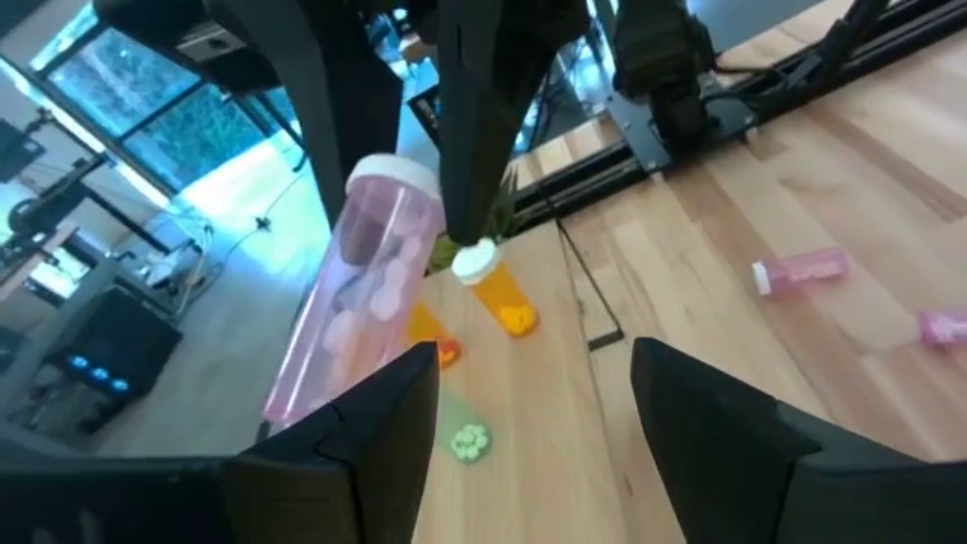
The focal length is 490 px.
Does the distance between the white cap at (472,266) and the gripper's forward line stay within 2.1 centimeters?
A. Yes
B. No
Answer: B
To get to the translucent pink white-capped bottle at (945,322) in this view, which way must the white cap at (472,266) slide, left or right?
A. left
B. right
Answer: B
